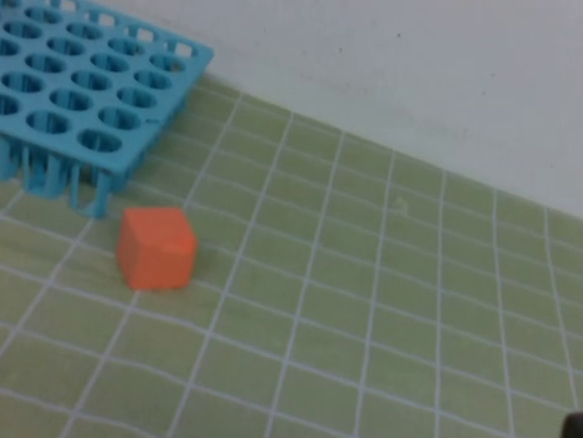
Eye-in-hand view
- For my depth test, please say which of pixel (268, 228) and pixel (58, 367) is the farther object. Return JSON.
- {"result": "pixel (268, 228)"}
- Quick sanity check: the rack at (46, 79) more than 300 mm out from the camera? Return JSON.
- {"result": true}
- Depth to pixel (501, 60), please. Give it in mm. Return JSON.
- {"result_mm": 651}
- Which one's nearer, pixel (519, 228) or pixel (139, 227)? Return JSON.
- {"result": "pixel (139, 227)"}
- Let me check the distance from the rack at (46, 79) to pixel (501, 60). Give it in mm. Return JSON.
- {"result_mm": 368}
